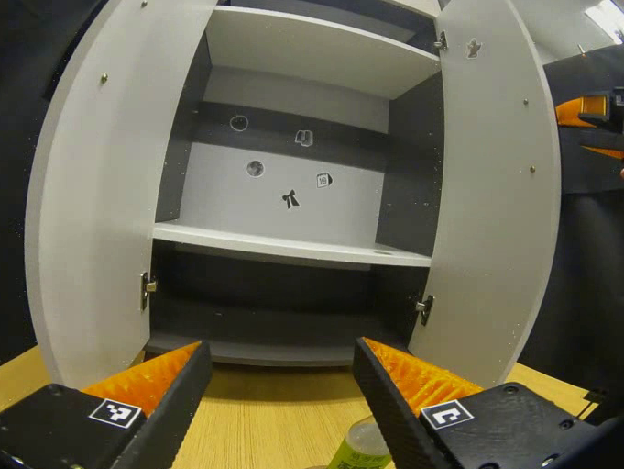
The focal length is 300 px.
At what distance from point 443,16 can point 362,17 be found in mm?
192

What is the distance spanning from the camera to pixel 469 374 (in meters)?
0.347

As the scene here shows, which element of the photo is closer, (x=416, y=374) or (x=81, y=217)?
(x=416, y=374)

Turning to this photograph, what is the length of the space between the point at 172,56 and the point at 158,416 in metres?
0.375

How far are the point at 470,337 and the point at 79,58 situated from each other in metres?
0.542

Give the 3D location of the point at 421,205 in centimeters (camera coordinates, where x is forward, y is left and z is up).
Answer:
(55.9, -21.7, 6.3)

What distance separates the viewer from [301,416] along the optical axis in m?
0.457

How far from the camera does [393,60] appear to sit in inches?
19.13

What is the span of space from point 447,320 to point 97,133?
51.7 centimetres

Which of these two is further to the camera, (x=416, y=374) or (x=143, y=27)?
(x=143, y=27)

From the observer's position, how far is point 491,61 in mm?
326

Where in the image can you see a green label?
(358, 461)

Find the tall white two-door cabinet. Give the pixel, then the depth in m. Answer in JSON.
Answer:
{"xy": [301, 156], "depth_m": 0.669}

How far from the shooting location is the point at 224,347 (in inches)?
17.33

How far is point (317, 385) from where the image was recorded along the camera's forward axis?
57.3 centimetres

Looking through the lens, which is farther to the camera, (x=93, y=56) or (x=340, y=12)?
(x=340, y=12)

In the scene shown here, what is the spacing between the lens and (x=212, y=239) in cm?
38.8

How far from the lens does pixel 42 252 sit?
11.5 cm

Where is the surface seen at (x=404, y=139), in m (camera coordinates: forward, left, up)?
(0.634, -0.218, 0.244)
